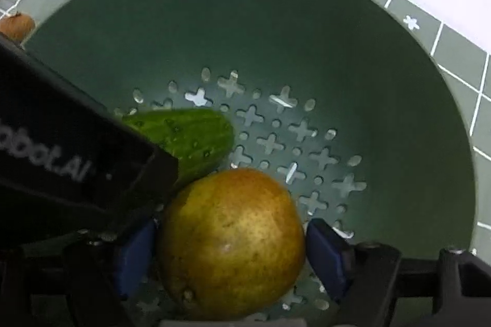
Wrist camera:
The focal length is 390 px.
1. Is the horizontal gap from the green bowl at pixel (x=334, y=102) to the left edge bigger than half the image width?
yes
2. If one arm comes in from the left edge of the photo and another from the right, which arm is nearer to the green bowl at pixel (x=334, y=102), right or left?
right
